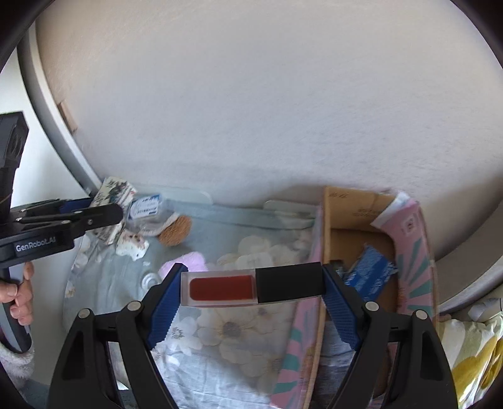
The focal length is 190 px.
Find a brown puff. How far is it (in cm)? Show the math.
Position in the image: (176, 230)
Endpoints: (170, 224), (184, 239)
Size in pixels = sqrt((184 - 170)**2 + (239 - 224)**2) = 21 px
Physical size ~ 3.5 cm
Distance = focal length * physical size / size in pixels = 190 * 3.5 / 21 = 31.7 cm
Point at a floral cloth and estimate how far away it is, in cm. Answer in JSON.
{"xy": [239, 326], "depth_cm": 25.2}
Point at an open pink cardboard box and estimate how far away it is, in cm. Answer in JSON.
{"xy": [411, 252], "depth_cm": 22.2}
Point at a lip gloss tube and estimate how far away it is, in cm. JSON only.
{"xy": [251, 286], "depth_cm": 9.8}
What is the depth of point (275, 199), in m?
0.340
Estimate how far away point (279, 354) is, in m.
0.219
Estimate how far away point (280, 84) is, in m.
0.181
